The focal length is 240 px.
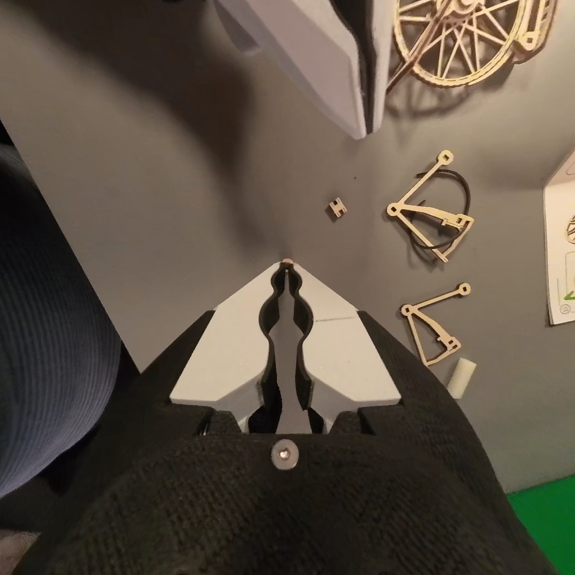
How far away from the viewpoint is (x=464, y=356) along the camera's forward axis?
168mm

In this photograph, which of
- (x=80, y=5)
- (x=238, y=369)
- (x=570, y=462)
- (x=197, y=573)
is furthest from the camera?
(x=570, y=462)

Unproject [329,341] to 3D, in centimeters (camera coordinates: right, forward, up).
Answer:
(1.4, 8.2, -1.8)

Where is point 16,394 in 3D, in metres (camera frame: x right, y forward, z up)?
(-0.178, 0.158, -0.070)

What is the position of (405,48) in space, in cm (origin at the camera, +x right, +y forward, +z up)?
(5.8, 12.0, 11.9)

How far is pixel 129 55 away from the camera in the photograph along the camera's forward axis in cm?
13.8

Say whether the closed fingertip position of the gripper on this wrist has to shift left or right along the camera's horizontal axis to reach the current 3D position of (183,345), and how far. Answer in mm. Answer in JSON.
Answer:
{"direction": "left", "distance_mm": 35}

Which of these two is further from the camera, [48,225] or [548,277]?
[48,225]

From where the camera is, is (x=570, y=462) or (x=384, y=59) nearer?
(x=384, y=59)

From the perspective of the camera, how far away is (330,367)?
0.073 meters

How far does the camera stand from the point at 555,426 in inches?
6.91

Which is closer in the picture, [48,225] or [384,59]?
[384,59]

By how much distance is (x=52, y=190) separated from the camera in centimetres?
15.5

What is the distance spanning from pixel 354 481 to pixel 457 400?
17.4cm

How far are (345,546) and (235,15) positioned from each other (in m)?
0.126

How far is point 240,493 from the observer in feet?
0.147

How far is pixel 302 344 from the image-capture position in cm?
8.2

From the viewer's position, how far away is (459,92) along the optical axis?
13.6 centimetres

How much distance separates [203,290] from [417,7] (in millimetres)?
191

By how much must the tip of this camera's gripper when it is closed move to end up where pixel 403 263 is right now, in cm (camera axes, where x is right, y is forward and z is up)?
(7.6, 0.3, 0.2)

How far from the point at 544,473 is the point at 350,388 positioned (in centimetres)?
24.1

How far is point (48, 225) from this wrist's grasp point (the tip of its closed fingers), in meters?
0.193

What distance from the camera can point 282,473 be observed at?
4.8cm

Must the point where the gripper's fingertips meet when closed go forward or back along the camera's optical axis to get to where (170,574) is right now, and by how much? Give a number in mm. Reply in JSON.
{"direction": "back", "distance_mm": 116}

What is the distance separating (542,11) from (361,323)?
0.177 meters

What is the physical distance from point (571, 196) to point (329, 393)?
195 millimetres

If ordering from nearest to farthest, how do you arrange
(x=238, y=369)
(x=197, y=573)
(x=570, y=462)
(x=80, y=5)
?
(x=197, y=573), (x=238, y=369), (x=80, y=5), (x=570, y=462)
